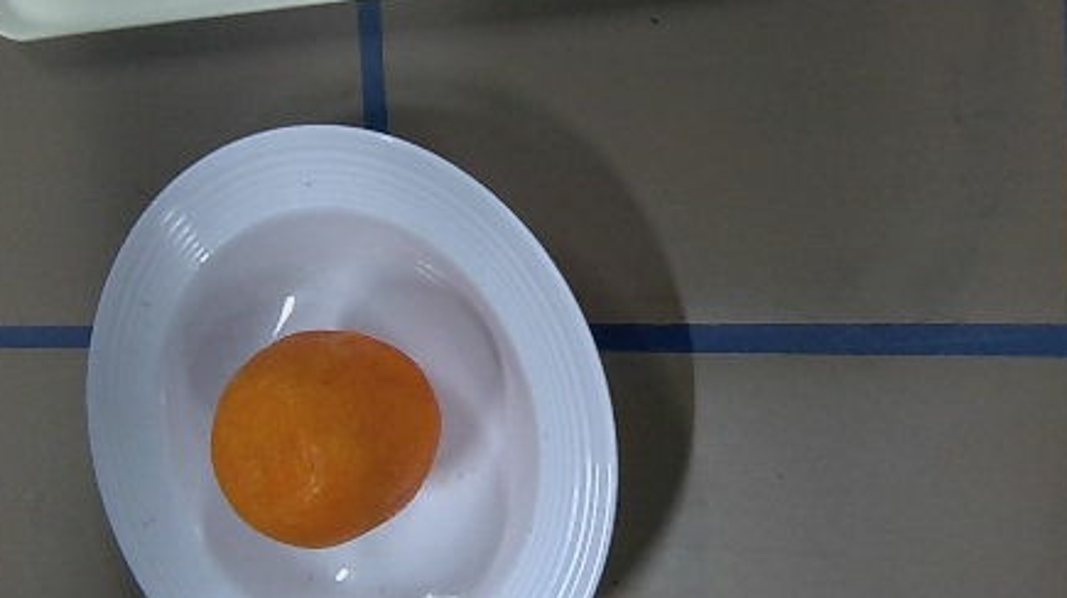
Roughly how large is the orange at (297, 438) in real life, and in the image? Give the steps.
True size ≈ 7.5 cm
Edge pixels: (212, 438), (437, 438)
Apparent size = 437 - 212 = 225 px
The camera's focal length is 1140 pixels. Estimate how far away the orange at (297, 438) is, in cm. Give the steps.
Distance from the camera = focal length · true size / apparent size = 1140 · 7.5 / 225 = 38.0 cm
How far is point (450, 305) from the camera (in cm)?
40.7
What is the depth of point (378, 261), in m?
0.412
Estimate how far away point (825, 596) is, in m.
0.376
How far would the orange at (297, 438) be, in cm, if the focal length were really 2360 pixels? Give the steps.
Distance from the camera = focal length · true size / apparent size = 2360 · 7.5 / 225 = 78.7 cm
